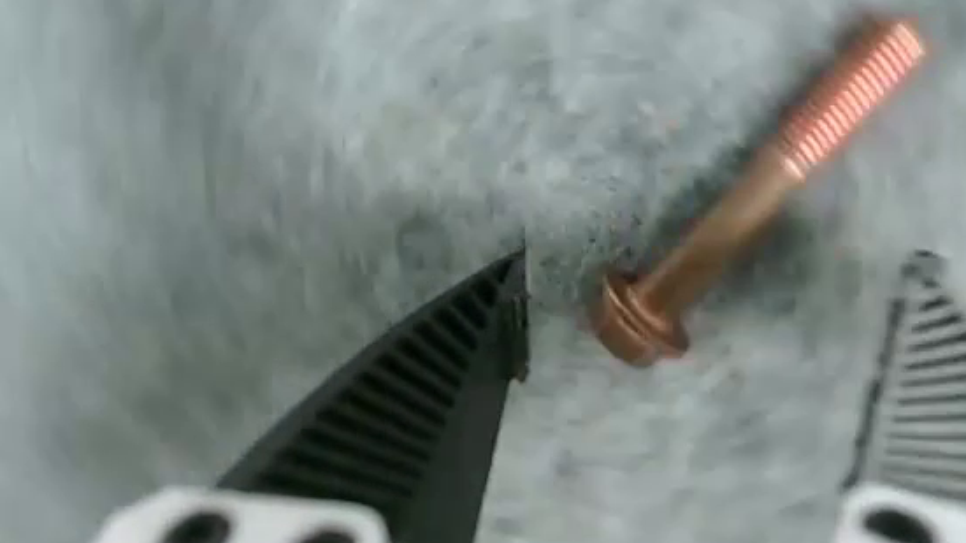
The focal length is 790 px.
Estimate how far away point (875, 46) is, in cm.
13.5
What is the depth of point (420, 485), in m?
0.084
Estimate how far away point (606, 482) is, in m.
0.167
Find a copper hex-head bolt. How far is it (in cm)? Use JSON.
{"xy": [636, 315], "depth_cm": 15.1}
